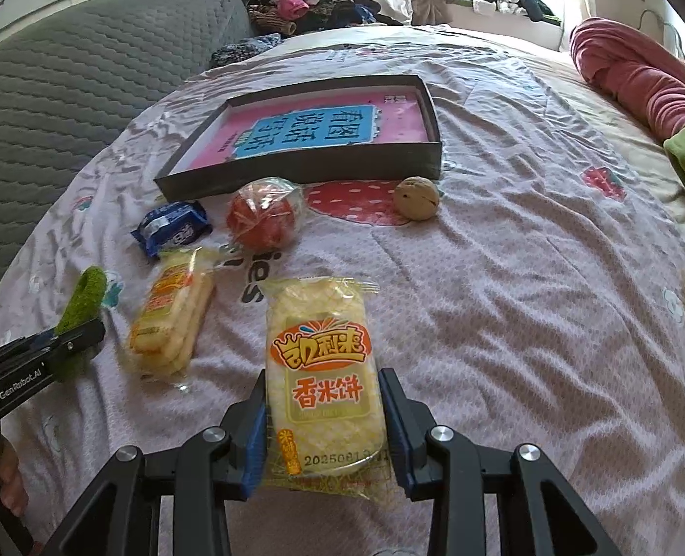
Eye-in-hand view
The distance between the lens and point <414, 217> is 210 millimetres.
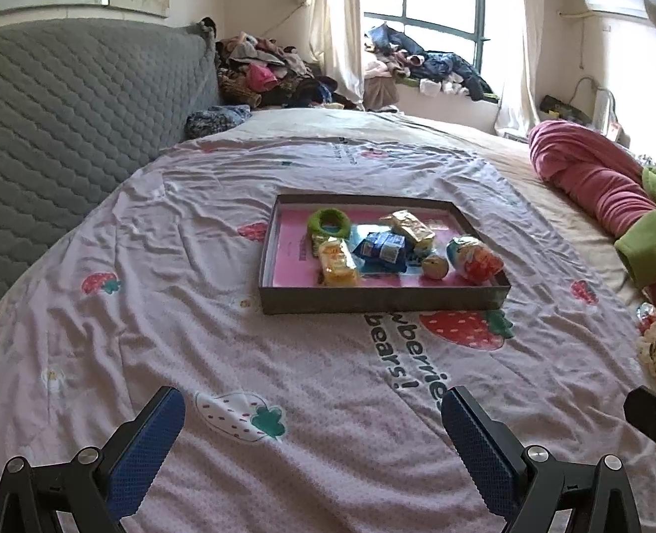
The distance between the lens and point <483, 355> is 283 millimetres.
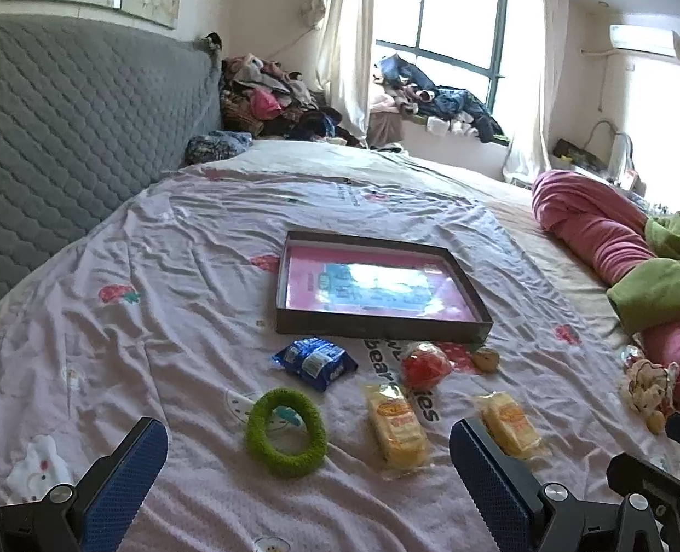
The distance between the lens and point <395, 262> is 612 millimetres.
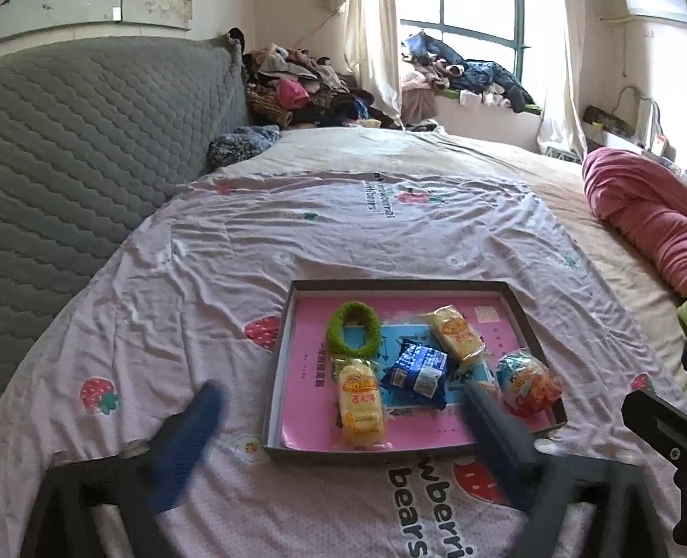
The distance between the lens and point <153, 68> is 676 millimetres.
